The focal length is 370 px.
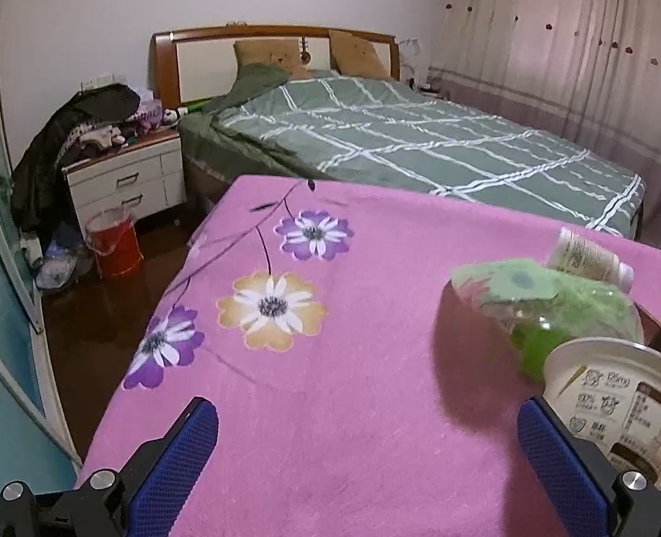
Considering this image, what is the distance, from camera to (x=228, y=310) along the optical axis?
0.239 meters

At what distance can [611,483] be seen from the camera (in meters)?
0.053

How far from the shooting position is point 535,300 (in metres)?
0.173

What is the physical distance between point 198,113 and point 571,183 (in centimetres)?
173.7

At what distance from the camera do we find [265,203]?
0.342 metres

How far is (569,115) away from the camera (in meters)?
2.271

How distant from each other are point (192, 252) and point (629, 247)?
463 millimetres

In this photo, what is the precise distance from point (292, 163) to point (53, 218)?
118.2 cm

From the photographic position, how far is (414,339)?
0.224 meters

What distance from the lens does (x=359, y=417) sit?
178mm

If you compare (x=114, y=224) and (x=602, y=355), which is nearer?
(x=602, y=355)

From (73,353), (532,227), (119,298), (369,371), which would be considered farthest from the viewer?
(119,298)

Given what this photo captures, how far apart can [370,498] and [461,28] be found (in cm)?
357.9

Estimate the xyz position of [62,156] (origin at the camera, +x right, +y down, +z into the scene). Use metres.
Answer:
(-1.185, -0.517, 1.247)

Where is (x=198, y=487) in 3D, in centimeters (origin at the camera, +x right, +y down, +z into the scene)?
(-6.4, 10.0, 14.1)

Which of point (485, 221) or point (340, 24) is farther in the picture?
point (340, 24)

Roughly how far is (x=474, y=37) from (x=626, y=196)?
2298mm

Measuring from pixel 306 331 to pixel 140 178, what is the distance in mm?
1642

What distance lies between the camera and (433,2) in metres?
2.586

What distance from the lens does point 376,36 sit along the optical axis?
243.2 centimetres

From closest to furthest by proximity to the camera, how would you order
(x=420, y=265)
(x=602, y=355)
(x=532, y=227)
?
(x=602, y=355), (x=420, y=265), (x=532, y=227)

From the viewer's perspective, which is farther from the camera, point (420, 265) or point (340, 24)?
point (340, 24)

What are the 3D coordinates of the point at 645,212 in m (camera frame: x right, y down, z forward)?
(2.342, -0.493, 1.990)
